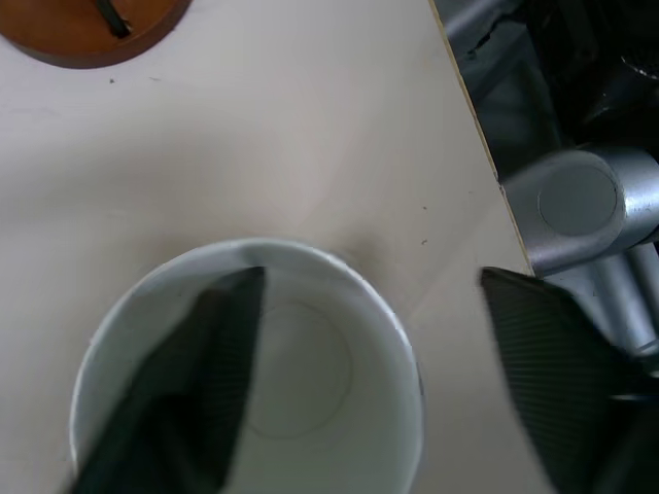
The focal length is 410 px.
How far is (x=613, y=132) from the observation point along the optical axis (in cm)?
32.7

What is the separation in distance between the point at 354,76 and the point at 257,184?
0.069 meters

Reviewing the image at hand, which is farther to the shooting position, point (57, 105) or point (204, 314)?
point (57, 105)

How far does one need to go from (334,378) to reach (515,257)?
0.097 m

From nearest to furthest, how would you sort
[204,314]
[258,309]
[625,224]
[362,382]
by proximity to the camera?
1. [204,314]
2. [258,309]
3. [362,382]
4. [625,224]

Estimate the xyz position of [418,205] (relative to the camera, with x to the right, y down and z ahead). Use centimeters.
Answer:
(4.0, -1.9, 18.3)

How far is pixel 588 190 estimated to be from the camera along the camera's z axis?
1.051 feet

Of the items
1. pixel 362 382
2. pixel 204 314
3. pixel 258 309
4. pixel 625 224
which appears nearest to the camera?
pixel 204 314

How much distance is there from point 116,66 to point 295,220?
110 mm

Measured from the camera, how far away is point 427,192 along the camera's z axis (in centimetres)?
18.4

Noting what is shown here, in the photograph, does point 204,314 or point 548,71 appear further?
point 548,71

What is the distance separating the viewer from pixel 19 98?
0.598ft

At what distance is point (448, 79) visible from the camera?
0.192 metres

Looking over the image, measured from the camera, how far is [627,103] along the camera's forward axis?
311 mm

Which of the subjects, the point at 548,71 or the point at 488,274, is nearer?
the point at 488,274

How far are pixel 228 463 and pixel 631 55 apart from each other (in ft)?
1.229

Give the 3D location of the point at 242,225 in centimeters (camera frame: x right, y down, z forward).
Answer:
(-3.8, -1.0, 17.9)

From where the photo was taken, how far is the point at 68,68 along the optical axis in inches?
7.26

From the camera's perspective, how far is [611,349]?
65 millimetres

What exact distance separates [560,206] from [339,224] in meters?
0.247

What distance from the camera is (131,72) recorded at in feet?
0.606

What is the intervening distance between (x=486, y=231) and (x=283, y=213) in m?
0.091

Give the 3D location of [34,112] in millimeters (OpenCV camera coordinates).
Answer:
(-134, -62, 181)
